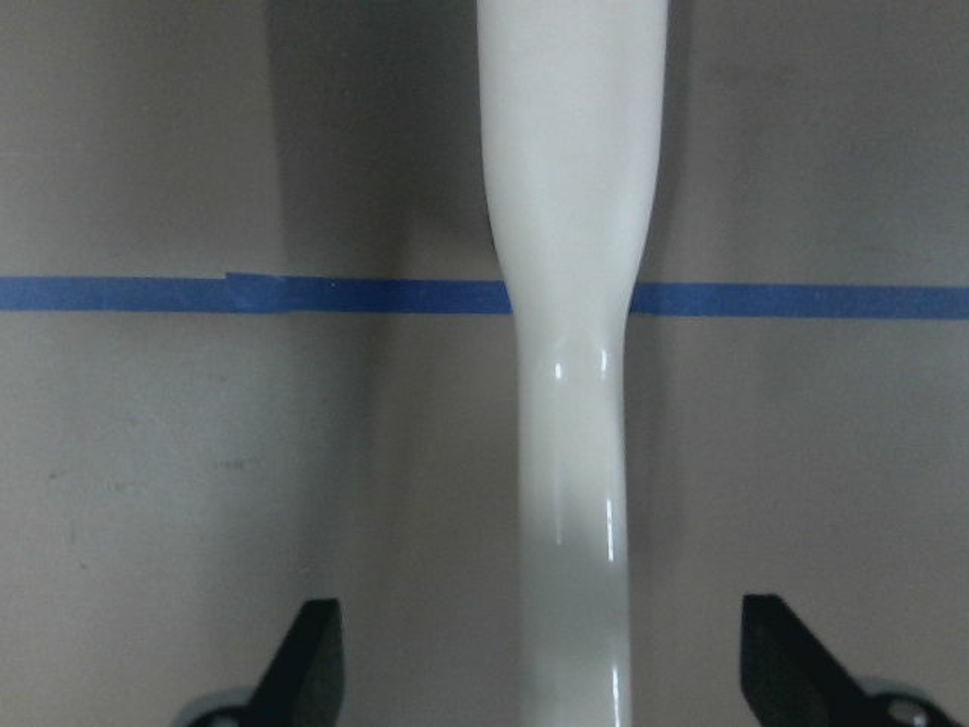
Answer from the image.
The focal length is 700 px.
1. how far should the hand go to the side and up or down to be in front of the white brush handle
Just 0.4 cm right and 11.8 cm up.
